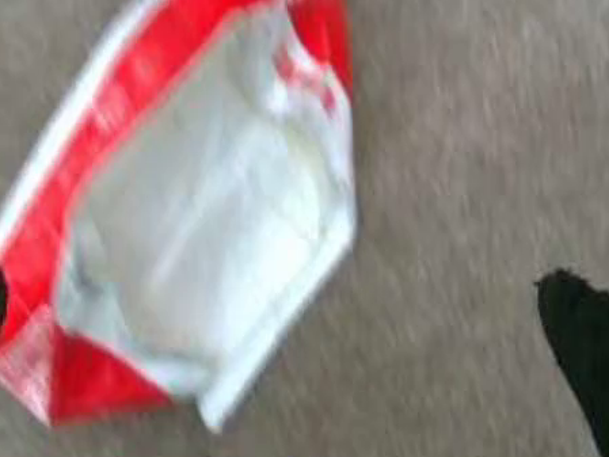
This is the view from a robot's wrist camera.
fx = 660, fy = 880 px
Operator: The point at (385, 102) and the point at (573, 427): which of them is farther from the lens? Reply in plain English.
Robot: My answer is the point at (385, 102).
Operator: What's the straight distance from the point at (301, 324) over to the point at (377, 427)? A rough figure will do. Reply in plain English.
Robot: About 3 centimetres.
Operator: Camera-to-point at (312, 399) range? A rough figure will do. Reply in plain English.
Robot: Approximately 21 centimetres.
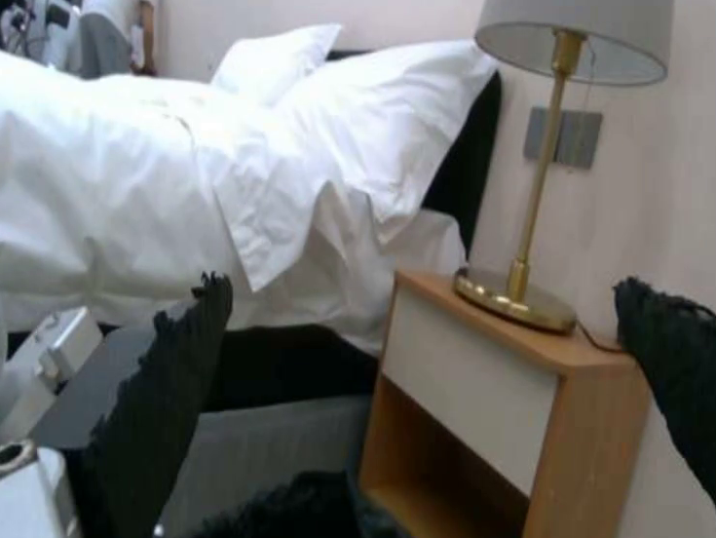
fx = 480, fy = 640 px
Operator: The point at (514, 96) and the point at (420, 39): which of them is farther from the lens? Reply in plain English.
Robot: My answer is the point at (420, 39).
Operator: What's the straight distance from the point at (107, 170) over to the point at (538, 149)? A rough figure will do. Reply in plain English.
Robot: About 87 centimetres.
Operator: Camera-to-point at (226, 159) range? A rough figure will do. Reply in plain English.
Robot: Approximately 76 centimetres.
